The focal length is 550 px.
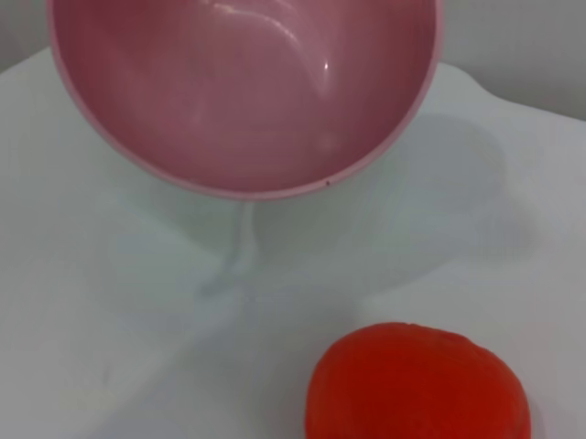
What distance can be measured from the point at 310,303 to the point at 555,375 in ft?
0.384

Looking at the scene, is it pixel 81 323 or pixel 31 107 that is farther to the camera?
pixel 31 107

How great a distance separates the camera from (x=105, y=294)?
12.45 inches

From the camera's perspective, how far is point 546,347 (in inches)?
9.93

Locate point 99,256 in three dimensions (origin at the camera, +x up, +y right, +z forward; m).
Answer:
(-0.022, -0.121, 0.339)

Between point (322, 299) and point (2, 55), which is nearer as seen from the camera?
point (322, 299)

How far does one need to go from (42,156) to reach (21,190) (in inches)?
1.49

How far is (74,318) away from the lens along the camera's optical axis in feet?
1.008

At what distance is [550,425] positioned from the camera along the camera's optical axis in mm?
228

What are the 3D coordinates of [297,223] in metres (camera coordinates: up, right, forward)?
(-0.002, -0.001, 0.332)

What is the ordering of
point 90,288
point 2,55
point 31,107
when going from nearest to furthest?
point 90,288 → point 31,107 → point 2,55

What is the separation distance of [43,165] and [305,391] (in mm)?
279

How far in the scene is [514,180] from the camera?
0.328 metres

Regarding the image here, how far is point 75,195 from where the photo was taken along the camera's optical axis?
1.264ft

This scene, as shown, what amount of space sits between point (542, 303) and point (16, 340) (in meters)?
0.273

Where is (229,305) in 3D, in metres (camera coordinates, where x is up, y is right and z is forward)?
(-0.045, -0.037, 0.297)

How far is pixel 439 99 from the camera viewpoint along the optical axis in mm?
397

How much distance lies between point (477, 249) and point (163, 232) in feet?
0.609

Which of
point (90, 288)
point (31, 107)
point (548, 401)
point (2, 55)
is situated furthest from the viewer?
point (2, 55)

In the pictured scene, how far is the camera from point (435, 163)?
1.149 feet

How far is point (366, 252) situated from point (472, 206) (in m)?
0.068

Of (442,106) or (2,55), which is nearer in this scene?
(442,106)

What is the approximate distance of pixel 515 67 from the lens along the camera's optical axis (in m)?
0.390
